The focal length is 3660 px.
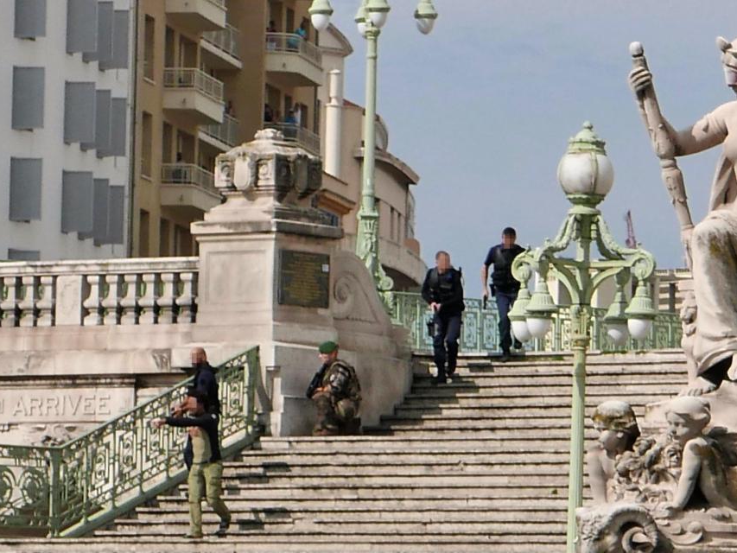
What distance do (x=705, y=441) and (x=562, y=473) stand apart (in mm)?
13529

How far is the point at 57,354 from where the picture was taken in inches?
1460

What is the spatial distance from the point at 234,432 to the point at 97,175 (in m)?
36.1

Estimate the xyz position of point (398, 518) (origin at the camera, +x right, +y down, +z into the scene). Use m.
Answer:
(0.26, 2.06, 31.08)

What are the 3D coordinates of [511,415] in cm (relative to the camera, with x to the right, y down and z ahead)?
(135, 130, 3443)

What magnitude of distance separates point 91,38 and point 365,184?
979 inches

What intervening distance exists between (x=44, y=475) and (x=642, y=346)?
1149 cm

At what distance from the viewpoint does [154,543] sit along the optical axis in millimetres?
30788

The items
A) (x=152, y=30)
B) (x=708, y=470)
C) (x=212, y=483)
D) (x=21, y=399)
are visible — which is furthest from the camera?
(x=152, y=30)

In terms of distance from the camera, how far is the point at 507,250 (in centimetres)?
3862

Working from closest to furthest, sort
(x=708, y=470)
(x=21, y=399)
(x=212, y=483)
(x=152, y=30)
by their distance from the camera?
(x=708, y=470)
(x=212, y=483)
(x=21, y=399)
(x=152, y=30)

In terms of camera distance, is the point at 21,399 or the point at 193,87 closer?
the point at 21,399

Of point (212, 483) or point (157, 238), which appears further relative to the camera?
point (157, 238)

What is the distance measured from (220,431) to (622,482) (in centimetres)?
1638

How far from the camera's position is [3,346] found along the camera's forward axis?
3764cm

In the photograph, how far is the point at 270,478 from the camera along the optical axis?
3319cm

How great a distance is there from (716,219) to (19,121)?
48.9 meters

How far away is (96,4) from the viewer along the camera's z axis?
68645 millimetres

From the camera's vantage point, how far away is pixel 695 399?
1818 centimetres

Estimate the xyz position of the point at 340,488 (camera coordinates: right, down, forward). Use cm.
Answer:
(-24, 188, 3241)

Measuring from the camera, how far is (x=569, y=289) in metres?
33.7

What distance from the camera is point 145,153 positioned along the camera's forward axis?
7339 cm

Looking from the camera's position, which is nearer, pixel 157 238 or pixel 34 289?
pixel 34 289
